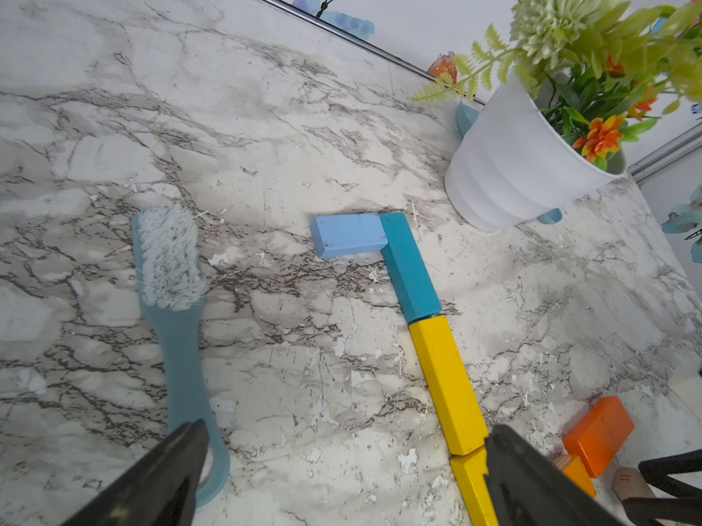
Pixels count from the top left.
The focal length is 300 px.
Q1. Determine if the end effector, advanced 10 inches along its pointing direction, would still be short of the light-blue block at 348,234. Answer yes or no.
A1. no

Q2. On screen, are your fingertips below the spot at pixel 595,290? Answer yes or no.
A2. yes

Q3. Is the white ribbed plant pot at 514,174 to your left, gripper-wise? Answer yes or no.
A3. no

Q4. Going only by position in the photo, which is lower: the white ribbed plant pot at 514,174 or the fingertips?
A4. the fingertips

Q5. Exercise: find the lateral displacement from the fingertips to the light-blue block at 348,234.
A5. 0.2 inches to the right

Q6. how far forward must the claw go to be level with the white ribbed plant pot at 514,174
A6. 7.9 inches

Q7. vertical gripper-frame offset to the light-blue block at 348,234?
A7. 0.1 inches up

